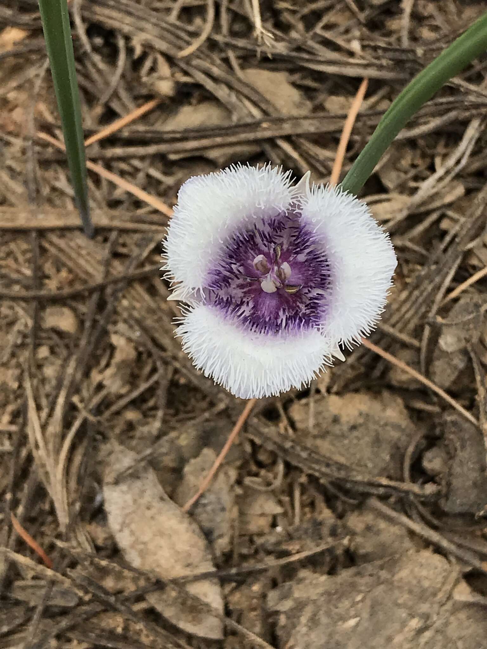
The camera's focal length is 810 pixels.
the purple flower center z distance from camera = 10.0cm
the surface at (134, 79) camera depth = 11.6cm
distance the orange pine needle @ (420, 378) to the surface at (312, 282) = 2.1cm
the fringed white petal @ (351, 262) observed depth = 9.0cm
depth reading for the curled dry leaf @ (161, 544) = 10.7cm
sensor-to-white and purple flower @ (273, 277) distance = 10.0cm
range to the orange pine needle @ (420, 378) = 10.9cm
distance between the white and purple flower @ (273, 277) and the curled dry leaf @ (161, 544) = 3.8cm
